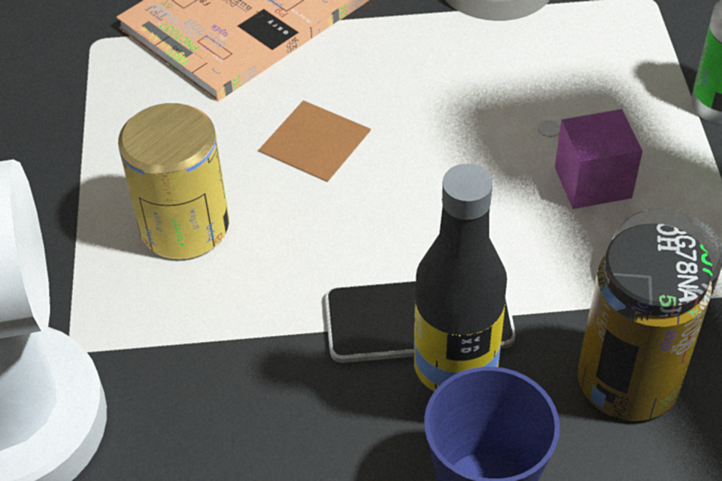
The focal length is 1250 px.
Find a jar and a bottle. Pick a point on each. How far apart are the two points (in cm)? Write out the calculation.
Jar: pixel (644, 321), depth ≈ 80.8 cm
Bottle: pixel (459, 287), depth ≈ 78.8 cm
Offset across the image ≈ 12.3 cm
Depth offset = 80.8 - 78.8 = 2.0 cm
Straight-line distance = √(offset across the image² + depth offset²) = √(12.3² + 2.0²) = 12.5 cm
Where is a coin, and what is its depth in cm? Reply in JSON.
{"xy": [549, 128], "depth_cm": 108.9}
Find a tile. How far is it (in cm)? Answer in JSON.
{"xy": [314, 140], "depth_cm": 108.6}
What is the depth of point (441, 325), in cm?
81.3
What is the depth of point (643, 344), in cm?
82.5
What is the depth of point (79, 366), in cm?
90.3
